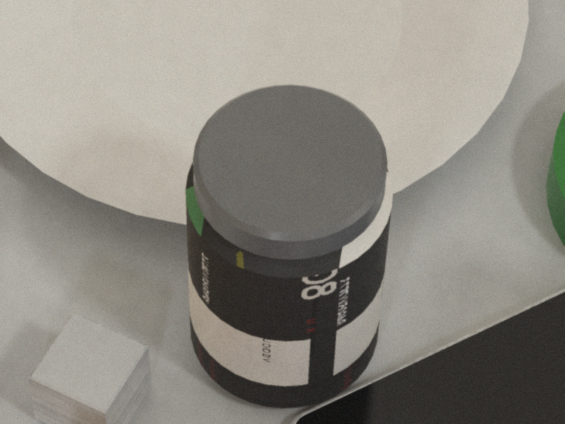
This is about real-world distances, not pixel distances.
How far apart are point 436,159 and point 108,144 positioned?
0.133 metres

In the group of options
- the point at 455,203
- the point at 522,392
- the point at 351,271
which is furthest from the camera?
the point at 455,203

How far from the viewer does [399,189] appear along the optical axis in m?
0.821

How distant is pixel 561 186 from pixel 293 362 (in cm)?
14.1

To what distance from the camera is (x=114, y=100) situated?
86.3 centimetres

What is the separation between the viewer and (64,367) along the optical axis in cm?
75.7

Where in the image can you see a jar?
(287, 244)

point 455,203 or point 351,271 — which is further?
point 455,203

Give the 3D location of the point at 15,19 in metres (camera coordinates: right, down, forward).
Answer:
(-0.113, -0.082, 0.878)

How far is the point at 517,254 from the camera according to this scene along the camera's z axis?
0.828 metres

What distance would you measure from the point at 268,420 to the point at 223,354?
3.7 centimetres

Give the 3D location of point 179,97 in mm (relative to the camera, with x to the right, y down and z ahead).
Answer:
(-43, -48, 865)

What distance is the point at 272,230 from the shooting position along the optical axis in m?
0.692

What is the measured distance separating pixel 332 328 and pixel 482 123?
143 millimetres

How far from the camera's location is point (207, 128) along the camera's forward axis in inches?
28.19

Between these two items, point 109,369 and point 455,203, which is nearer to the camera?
point 109,369

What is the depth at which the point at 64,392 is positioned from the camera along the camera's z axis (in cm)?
75.1

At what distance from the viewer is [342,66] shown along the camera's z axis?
0.876 metres
